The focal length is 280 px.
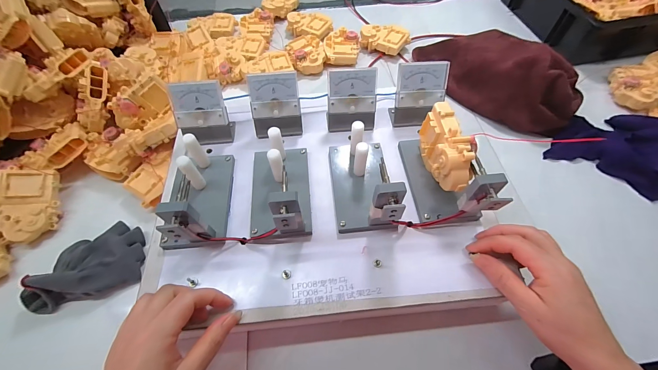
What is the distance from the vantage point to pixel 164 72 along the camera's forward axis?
0.512m

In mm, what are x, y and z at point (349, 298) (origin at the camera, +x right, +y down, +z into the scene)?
(21, 115, 288)

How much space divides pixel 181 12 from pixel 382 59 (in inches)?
20.04

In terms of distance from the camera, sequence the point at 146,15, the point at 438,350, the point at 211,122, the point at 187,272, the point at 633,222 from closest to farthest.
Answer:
the point at 187,272
the point at 438,350
the point at 211,122
the point at 633,222
the point at 146,15

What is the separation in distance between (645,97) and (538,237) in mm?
439

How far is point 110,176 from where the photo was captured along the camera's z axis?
16.75 inches

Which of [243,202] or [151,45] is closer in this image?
[243,202]

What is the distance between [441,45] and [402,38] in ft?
0.261

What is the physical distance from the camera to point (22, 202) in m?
0.375

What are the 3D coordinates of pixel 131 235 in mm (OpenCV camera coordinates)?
(-260, 67, 373)

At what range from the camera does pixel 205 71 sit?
0.513 meters

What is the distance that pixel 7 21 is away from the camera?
1.262 ft

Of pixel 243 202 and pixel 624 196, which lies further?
pixel 624 196

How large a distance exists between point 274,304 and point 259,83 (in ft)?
0.857

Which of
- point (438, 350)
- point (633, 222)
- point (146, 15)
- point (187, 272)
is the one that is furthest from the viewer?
point (146, 15)

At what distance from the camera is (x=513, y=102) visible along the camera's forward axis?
462 millimetres

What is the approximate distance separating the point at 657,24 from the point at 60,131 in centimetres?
110.5

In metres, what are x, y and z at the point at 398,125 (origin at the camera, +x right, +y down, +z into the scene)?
(0.099, -0.085, 0.403)

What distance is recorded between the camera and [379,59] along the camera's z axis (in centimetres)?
58.8

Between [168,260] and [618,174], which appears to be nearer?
[168,260]

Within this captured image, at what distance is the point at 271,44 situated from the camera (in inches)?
24.57

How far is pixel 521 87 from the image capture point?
45.1 cm

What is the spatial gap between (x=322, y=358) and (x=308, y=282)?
0.107 metres
